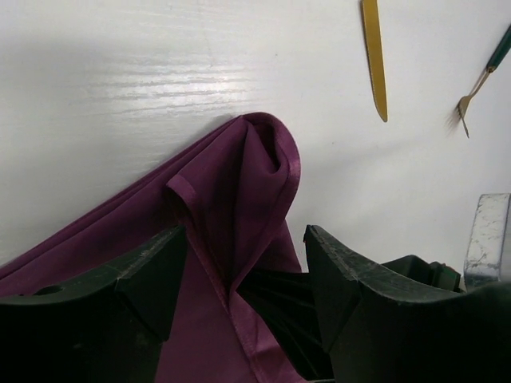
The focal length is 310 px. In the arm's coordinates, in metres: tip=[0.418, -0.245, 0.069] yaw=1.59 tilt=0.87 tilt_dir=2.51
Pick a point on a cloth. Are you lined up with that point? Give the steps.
Cloth: pixel (229, 187)
Where the gripper would land if lowered vertically: (205, 210)
Error right in the image ≈ 0.018 m
Error up in the image ≈ 0.011 m
Image right, in the arm's axes = (cos(yaw), sin(yaw)) = (cos(1.59), sin(1.59)) = (-0.019, 1.000)
Image up, in the arm's axes = (-sin(yaw), cos(yaw)) = (-1.000, -0.019)
Move = error right * image right + error up * image up = 0.018 * (-0.019, 1.000) + 0.011 * (-1.000, -0.019) = (-0.011, 0.018) m
Goal = tip + move = (0.418, -0.245) + (-0.011, 0.018) = (0.407, -0.227) m
Length of the move = sqrt((-0.011)^2 + 0.018^2) = 0.021 m
Lined up (within 0.02 m)? 0.021 >= 0.02, so no
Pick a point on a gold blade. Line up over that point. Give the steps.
Gold blade: pixel (378, 75)
Where the gripper would land if lowered vertically: (205, 210)
Error right in the image ≈ 0.172 m
Error up in the image ≈ 0.088 m
Image right, in the arm's axes = (cos(yaw), sin(yaw)) = (cos(1.59), sin(1.59)) = (-0.019, 1.000)
Image up, in the arm's axes = (-sin(yaw), cos(yaw)) = (-1.000, -0.019)
Move = error right * image right + error up * image up = 0.172 * (-0.019, 1.000) + 0.088 * (-1.000, -0.019) = (-0.091, 0.170) m
Goal = tip + move = (0.418, -0.245) + (-0.091, 0.170) = (0.327, -0.075) m
Length of the move = sqrt((-0.091)^2 + 0.170^2) = 0.193 m
Lined up before moving (within 0.02 m)? 0.193 >= 0.02, so no
